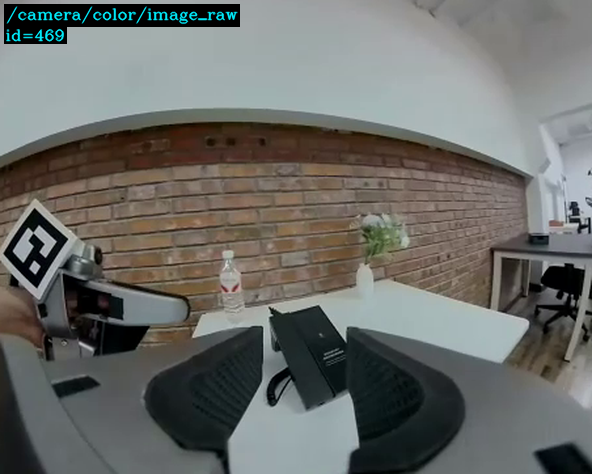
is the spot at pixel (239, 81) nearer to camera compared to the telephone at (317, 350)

no

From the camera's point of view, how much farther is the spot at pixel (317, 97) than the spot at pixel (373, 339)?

0.554 m

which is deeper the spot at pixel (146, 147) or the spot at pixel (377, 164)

the spot at pixel (377, 164)

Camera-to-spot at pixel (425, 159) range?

0.962 m

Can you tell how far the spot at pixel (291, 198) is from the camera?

0.758 m

